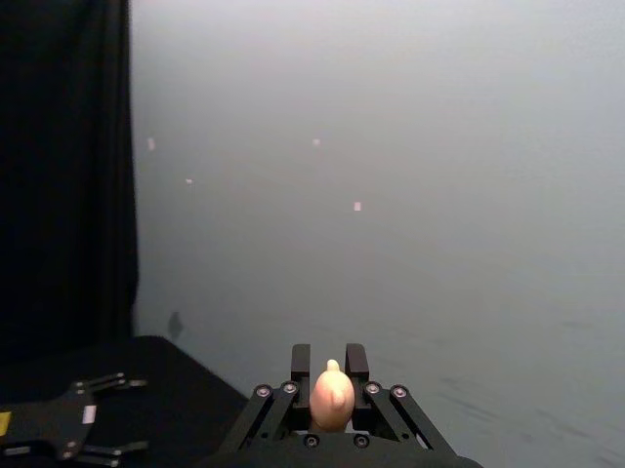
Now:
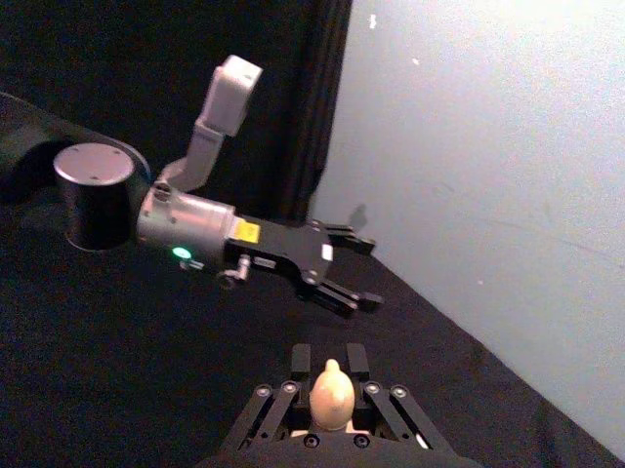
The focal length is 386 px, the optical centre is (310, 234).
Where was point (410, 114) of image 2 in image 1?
[195, 227]
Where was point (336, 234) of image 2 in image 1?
[103, 388]
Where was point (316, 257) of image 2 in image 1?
[76, 425]
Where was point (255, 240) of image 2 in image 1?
[4, 432]
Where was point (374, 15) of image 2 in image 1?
[151, 138]
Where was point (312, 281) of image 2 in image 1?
[68, 455]
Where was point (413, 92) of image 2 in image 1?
[193, 207]
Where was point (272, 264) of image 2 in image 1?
[27, 449]
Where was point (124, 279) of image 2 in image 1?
out of view
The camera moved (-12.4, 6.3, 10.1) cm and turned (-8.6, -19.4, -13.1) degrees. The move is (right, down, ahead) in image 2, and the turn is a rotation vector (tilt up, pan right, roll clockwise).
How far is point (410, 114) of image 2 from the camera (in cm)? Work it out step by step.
In image 1: (195, 227)
Lens distortion: small
With the camera's turn undone = (195, 227) rotated by (8.6, 19.4, 13.1) degrees = (338, 159)
Parallax in x = 338 - 410 = -72 px
Pixels from centre = 338 - 310 = 28 px
Depth = (focal length * move right - pixels from centre * move ahead) / parallax = (386 * (-12.4) - 28 * 10.1) / (-72) = (-4786.4 - 282.8) / (-72) = -5069.2 / (-72) = 70.4 cm
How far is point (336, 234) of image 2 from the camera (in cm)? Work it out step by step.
In image 1: (103, 388)
Lens distortion: small
With the camera's turn undone = (103, 388) rotated by (8.6, 19.4, 13.1) degrees = (236, 282)
Parallax in x = 236 - 336 = -100 px
Pixels from centre = 236 - 310 = -74 px
Depth = (focal length * move right - pixels from centre * move ahead) / parallax = (386 * (-12.4) - (-74) * 10.1) / (-100) = (-4786.4 - (-747.4)) / (-100) = -4039 / (-100) = 40.4 cm
